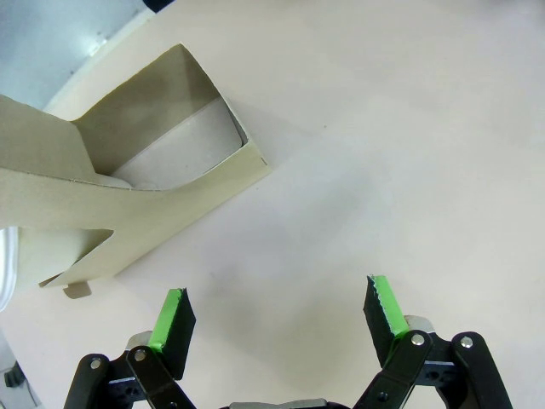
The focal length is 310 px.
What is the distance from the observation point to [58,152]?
0.453 ft

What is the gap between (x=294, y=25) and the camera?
25.5 centimetres

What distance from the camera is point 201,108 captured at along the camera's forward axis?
0.258 metres

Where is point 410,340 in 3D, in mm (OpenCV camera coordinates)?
(43, 41, 84)

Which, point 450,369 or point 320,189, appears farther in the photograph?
point 320,189

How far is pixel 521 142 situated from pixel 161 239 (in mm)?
335

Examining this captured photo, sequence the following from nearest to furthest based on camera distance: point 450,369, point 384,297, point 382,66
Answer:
point 450,369
point 384,297
point 382,66

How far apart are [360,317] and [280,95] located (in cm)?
19.4

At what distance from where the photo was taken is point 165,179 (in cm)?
26.1

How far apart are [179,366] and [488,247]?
24.7cm

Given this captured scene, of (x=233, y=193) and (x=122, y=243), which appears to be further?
(x=233, y=193)

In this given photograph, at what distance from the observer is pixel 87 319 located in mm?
265

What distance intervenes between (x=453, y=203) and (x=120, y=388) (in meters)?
0.253

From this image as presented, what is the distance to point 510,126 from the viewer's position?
0.716ft

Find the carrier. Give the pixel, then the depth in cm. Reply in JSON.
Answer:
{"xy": [128, 179], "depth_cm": 26.7}

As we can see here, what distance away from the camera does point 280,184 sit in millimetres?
246

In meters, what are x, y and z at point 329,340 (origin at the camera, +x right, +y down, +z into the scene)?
(0.046, 0.105, 0.230)

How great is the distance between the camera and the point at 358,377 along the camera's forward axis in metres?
0.224
